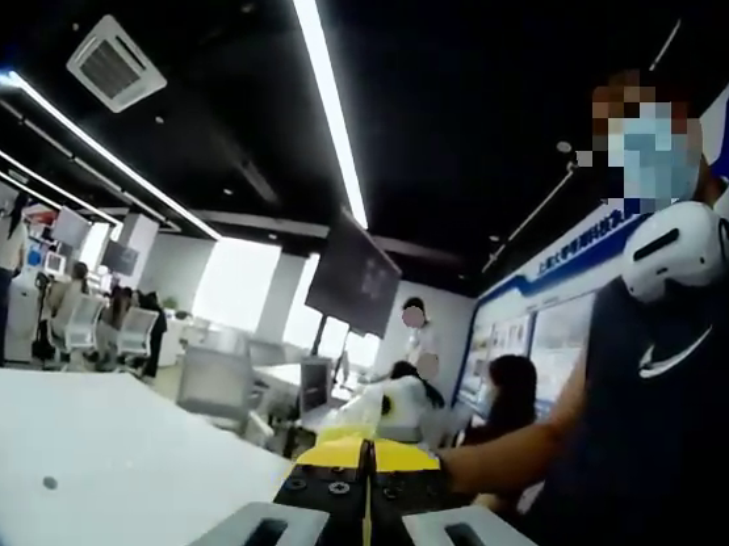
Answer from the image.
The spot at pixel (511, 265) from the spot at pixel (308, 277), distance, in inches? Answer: 137.4in.
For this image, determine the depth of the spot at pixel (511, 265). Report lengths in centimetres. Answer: 323.2cm.
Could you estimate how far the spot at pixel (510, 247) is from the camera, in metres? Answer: 3.048m.
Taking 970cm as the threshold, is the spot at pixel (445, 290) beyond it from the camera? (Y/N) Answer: N.
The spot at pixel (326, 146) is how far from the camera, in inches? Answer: 100.1in.
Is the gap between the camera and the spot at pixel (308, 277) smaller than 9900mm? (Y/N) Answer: Y.
